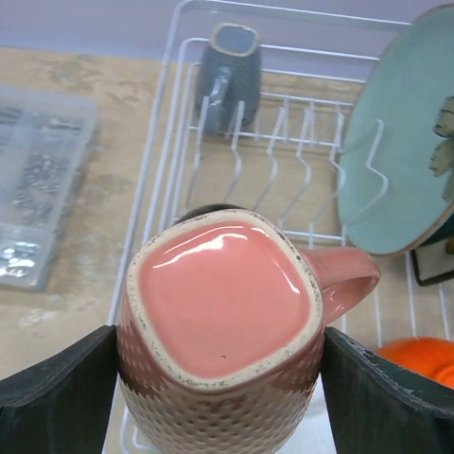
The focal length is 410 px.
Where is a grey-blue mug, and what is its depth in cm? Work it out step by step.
Position in the image: (233, 70)
Edge pixels: (198, 78), (260, 81)
Span in pixels = sqrt((260 - 198)**2 + (81 - 78)**2) = 62 px
Real span ~ 5.9 cm
Depth = focal length * real span / span in pixels = 410 * 5.9 / 62 = 39.0 cm
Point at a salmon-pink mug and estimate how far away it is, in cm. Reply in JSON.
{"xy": [225, 303], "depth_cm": 10.9}
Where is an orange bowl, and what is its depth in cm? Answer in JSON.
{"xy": [447, 372], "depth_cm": 28.2}
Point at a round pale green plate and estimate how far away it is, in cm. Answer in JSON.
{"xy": [414, 132], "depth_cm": 33.0}
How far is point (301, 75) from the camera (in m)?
0.508
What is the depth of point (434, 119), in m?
0.312
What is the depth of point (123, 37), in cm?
49.4
